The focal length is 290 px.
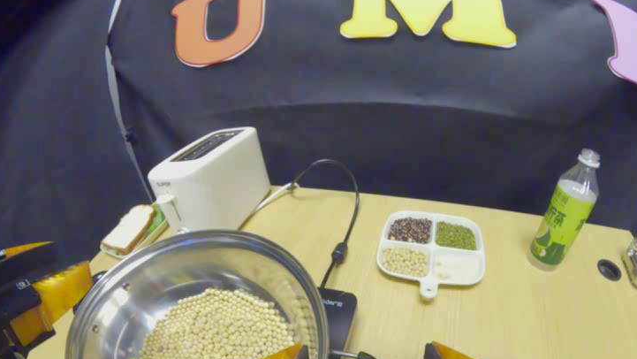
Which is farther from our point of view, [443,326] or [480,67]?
[480,67]

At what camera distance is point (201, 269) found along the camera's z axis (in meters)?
0.280

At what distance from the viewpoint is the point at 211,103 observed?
68.2 centimetres

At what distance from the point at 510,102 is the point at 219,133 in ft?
1.977

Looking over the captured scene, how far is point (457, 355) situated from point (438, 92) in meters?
0.555

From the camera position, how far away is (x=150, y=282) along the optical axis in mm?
260

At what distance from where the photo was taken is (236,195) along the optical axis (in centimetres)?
48.2

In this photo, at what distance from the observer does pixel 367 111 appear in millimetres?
589

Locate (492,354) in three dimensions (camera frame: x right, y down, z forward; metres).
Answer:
(0.195, 0.216, 0.214)

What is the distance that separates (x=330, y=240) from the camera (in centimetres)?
44.1

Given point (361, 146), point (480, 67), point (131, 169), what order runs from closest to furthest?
1. point (480, 67)
2. point (361, 146)
3. point (131, 169)

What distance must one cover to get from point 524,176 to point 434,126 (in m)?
0.244

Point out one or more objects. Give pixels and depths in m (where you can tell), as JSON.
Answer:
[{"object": "black power cord", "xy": [358, 202]}, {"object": "green label", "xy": [563, 212], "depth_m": 0.274}, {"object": "light wooden table", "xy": [557, 339], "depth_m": 0.198}]

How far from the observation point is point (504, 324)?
249 mm

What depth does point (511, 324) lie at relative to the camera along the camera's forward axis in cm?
24.5

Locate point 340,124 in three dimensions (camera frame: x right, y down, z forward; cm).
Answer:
(4.5, -14.1, 61.9)

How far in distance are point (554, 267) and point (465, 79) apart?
0.438 meters

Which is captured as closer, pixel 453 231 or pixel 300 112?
pixel 453 231
